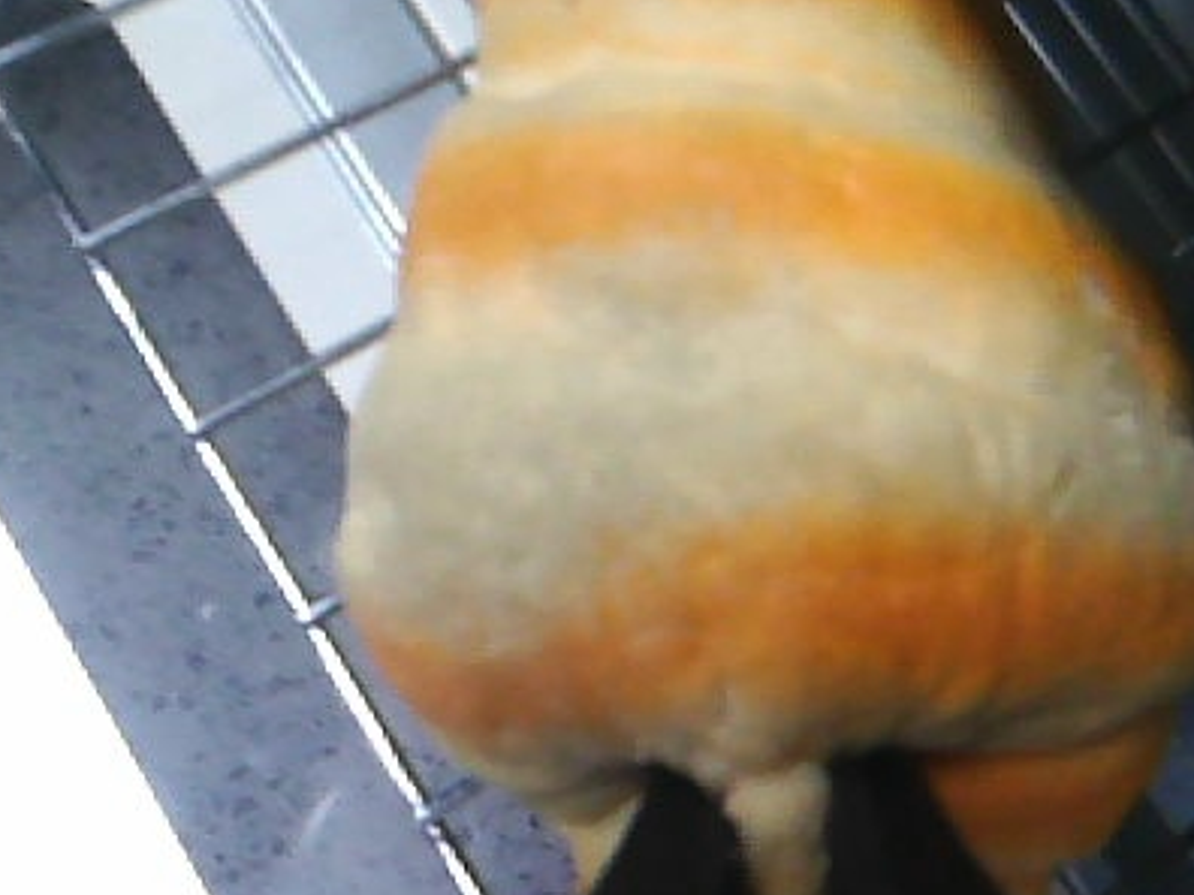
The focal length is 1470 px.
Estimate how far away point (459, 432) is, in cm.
11.5
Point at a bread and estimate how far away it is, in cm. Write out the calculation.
Location: (785, 354)
Edges: (341, 578), (1072, 193)
Size in pixels = √((1072 − 341)² + (578 − 193)²) = 826 px
True size ≈ 7.0 cm
Distance = focal length × true size / size in pixels = 1470 × 7.0 / 826 = 12.5 cm
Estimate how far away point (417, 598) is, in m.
0.11
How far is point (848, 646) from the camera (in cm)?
10.3
